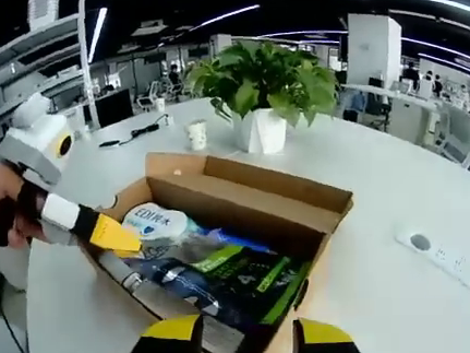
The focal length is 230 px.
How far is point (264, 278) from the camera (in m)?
0.188
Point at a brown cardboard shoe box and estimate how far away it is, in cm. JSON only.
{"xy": [204, 190], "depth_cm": 29.9}
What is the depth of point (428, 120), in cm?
218.0
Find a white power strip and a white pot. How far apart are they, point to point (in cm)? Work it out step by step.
White power strip: at (424, 247), depth: about 29.1 cm
White pot: at (260, 132), depth: about 55.5 cm
Offset in the image plane: about 36.6 cm
Depth offset = 55.5 - 29.1 = 26.4 cm
Total distance = sqrt(offset in the image plane^2 + depth offset^2) = sqrt(36.6^2 + 26.4^2) = 45.1 cm
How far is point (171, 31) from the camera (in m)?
4.529
